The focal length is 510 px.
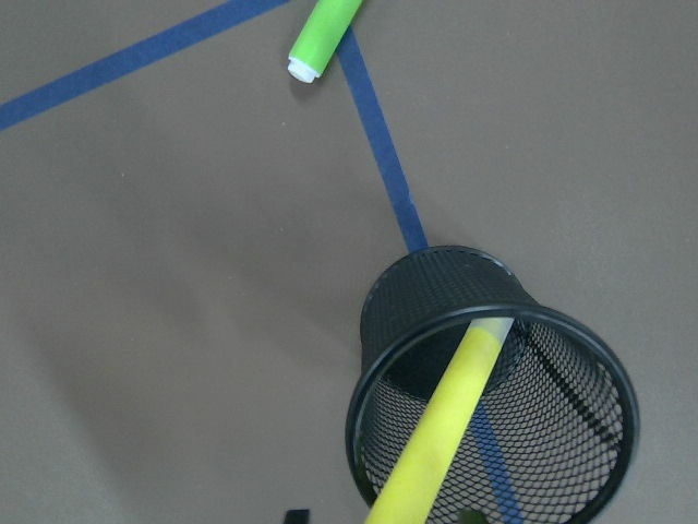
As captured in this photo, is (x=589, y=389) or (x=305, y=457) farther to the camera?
(x=305, y=457)

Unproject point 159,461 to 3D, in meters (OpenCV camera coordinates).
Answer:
(-0.102, 0.106, 0.272)

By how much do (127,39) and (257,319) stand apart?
138 mm

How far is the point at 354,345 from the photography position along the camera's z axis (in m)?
0.252

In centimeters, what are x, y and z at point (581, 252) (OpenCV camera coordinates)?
(10.9, -0.6, 23.7)

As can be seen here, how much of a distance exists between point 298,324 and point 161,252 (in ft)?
0.243

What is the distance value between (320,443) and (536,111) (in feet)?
0.635

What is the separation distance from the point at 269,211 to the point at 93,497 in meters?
0.190

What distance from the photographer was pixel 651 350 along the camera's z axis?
249 millimetres

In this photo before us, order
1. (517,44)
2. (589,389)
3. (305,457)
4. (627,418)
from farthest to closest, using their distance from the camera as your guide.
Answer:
(305,457) > (517,44) > (589,389) > (627,418)

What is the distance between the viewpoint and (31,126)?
230 mm

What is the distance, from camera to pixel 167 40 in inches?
8.65

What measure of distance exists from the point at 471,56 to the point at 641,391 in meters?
0.184

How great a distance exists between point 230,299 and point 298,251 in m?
0.042

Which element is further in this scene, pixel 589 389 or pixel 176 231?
pixel 176 231

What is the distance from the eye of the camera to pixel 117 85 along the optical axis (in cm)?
22.5

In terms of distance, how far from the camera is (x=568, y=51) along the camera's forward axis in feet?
0.708

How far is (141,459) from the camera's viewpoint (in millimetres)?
272

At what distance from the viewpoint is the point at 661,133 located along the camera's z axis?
0.223 m

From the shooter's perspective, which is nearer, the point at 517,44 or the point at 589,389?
the point at 589,389

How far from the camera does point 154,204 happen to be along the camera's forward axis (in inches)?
9.35

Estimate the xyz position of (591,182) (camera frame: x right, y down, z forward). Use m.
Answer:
(0.110, -0.037, 0.229)

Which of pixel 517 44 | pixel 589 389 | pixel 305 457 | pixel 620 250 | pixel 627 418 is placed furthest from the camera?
pixel 305 457
